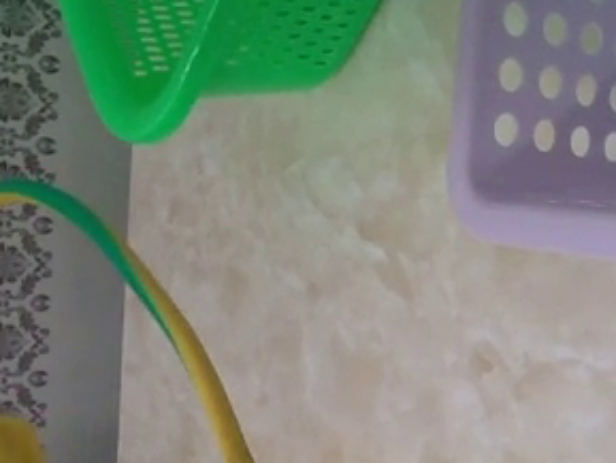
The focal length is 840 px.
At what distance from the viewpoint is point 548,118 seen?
23.7cm

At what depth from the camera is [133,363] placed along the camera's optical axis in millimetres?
615

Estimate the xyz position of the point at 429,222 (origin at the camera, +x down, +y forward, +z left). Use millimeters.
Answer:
(-3, 356, -52)

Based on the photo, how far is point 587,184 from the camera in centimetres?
24.8

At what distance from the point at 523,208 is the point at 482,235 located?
15mm

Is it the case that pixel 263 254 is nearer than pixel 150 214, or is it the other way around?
pixel 263 254

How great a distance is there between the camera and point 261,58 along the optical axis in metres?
0.36

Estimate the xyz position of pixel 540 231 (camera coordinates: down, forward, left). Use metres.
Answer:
(0.000, 0.200, -0.056)

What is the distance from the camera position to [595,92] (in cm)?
24.7

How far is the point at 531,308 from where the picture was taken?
1.004ft

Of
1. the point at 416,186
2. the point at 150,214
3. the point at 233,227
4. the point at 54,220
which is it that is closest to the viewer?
the point at 416,186

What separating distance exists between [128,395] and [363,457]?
283 mm

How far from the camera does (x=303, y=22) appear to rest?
359 millimetres

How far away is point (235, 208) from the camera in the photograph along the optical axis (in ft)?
1.62

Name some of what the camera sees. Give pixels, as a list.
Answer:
- green-and-yellow cable (229, 440)

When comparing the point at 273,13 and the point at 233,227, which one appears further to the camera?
the point at 233,227

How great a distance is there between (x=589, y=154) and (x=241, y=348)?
282mm
